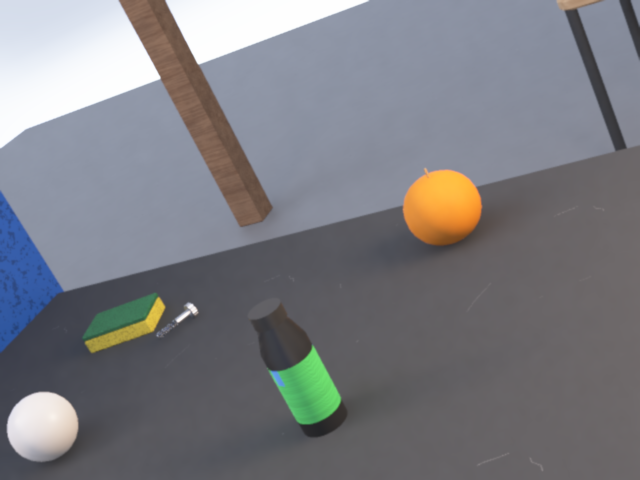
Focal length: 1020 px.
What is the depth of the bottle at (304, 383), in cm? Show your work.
True span ≈ 12.5 cm
Opposite edges: (261, 303), (330, 431)
Span in pixels = √((330 − 261)² + (431 − 303)²) = 145 px
Distance from the camera = focal length × true span / span in pixels = 1020 × 12.5 / 145 = 87.9 cm
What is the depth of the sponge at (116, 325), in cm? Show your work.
True span ≈ 10.4 cm
Opposite edges: (82, 338), (164, 308)
Span in pixels = √((164 − 82)² + (338 − 308)²) = 87 px
Distance from the camera = focal length × true span / span in pixels = 1020 × 10.4 / 87 = 121.9 cm
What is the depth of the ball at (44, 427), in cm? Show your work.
True span ≈ 6.8 cm
Opposite edges: (7, 427), (77, 427)
Span in pixels = 77 − 7 = 70 px
Distance from the camera = focal length × true span / span in pixels = 1020 × 6.8 / 70 = 99.1 cm
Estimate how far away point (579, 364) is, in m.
0.792
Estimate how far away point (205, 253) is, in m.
3.286
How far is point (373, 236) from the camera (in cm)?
118.1
